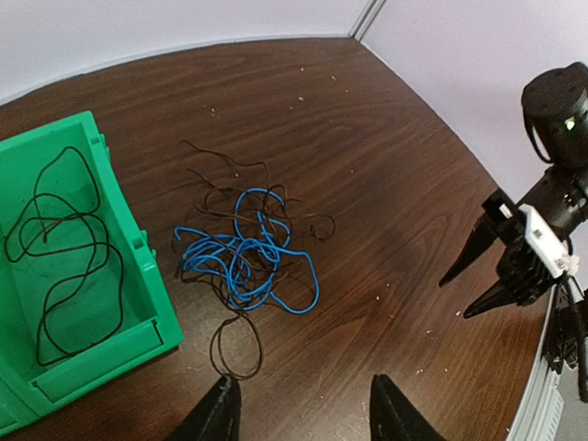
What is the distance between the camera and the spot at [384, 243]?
Approximately 344mm.

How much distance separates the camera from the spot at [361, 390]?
Around 250mm.

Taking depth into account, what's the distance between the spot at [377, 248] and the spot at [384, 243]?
roughly 14mm

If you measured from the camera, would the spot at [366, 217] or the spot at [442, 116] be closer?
The spot at [366, 217], I think.

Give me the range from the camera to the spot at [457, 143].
The spot at [457, 143] sits about 560mm away.

